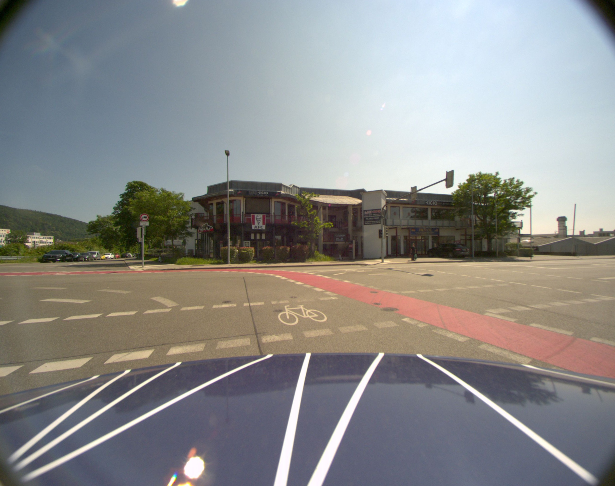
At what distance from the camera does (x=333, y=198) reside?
27159 millimetres

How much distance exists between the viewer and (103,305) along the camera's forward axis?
588 centimetres

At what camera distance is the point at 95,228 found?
6052cm

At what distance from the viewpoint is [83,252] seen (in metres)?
39.4

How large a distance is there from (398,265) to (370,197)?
10.7 meters

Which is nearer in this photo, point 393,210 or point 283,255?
point 283,255

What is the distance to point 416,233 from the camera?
92.6 feet

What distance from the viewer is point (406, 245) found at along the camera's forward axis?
97.4ft

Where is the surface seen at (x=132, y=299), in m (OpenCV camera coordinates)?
(-5.36, 1.63, 6.55)

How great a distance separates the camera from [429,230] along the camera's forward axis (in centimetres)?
2859

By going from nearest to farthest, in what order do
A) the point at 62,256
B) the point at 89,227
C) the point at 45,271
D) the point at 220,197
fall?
the point at 45,271 → the point at 220,197 → the point at 62,256 → the point at 89,227

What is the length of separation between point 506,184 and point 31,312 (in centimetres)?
3903

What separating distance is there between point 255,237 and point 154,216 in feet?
33.6

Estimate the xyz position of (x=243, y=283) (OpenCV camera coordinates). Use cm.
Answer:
(-280, 162, 928)

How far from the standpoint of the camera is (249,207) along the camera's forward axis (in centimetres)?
2403

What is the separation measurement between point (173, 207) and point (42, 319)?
19.3 meters

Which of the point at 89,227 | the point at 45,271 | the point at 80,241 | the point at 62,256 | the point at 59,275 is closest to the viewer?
the point at 59,275

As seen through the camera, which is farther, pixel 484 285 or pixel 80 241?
pixel 80 241

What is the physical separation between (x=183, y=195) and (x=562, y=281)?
1080 inches

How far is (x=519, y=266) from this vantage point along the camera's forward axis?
14.9 meters

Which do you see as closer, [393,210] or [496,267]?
[496,267]

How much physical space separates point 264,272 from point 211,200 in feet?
51.7

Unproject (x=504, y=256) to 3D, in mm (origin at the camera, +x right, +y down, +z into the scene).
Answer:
(24444, 1339, 26917)
